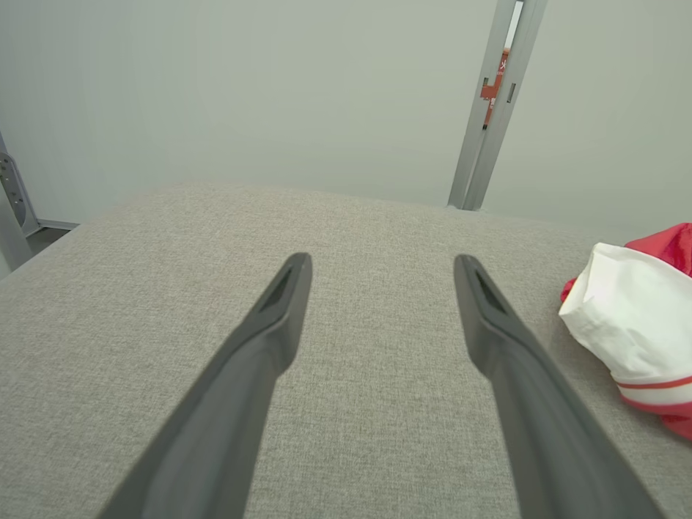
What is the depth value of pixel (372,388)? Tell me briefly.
The camera sees pixel (372,388) at a depth of 22.0 cm.
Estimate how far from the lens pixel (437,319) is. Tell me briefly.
Judging by eye, pixel (437,319) is 26.9 cm from the camera.
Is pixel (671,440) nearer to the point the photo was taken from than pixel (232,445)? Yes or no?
no
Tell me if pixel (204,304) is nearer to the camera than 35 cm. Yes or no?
yes
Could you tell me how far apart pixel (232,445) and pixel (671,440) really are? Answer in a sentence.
The direct distance between pixel (232,445) and pixel (671,440) works out to 27.0 cm.
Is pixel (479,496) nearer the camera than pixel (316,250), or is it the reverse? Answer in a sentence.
The nearer to the camera, of pixel (479,496) and pixel (316,250), is pixel (479,496).
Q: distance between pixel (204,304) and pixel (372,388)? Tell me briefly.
The straight-line distance between pixel (204,304) and pixel (372,388) is 13.7 cm.
